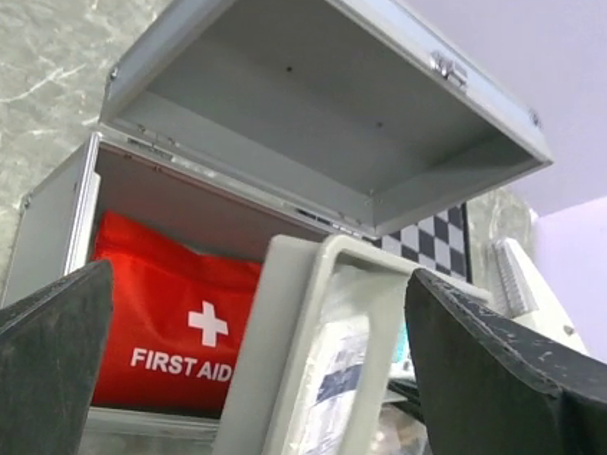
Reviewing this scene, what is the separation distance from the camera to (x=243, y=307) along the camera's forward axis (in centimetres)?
47.5

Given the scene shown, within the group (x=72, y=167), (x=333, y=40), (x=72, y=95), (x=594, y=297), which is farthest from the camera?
(x=594, y=297)

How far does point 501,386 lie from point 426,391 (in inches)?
1.75

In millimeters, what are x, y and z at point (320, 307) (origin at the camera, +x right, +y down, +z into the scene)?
(7, 31, 222)

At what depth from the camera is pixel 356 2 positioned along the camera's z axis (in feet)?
0.83

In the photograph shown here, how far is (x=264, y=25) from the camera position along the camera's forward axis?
296mm

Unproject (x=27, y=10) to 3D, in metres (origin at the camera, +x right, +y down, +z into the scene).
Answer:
(-0.227, -0.178, 0.446)

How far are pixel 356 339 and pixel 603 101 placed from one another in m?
0.72

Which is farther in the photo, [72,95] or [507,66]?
[507,66]

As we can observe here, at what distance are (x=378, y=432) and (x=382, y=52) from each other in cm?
21.2

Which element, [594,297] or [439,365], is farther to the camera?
[594,297]

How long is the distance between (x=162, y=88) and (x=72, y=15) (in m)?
0.20

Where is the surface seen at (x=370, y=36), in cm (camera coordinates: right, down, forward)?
(3.7, -10.4, 30.4)

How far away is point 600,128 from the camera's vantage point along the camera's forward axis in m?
0.87

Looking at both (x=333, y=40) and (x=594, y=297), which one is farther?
(x=594, y=297)

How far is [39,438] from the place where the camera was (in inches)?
4.11

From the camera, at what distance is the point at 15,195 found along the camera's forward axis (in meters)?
0.40

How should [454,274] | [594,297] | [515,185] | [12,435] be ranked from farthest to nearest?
1. [515,185]
2. [594,297]
3. [454,274]
4. [12,435]

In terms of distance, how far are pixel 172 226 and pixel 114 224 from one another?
46 millimetres

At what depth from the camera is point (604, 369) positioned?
0.283 ft

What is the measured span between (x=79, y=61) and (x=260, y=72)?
8.50 inches

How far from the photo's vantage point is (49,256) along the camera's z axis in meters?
0.32

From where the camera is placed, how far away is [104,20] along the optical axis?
49.7 centimetres
